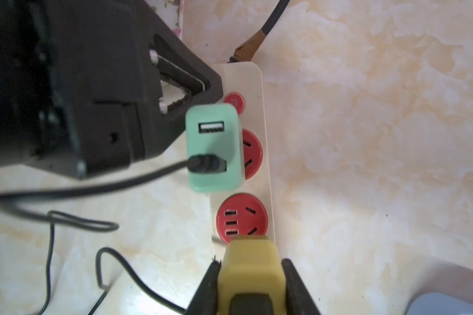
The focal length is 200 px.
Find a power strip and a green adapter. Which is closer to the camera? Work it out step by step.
Power strip: pixel (240, 74), depth ≈ 15.5 cm
Green adapter: pixel (212, 121), depth ≈ 9.9 cm
Compare the depths: 9.9 < 15.5
Answer: green adapter
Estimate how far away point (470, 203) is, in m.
0.174
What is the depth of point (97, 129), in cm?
6.0
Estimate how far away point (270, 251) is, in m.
0.090
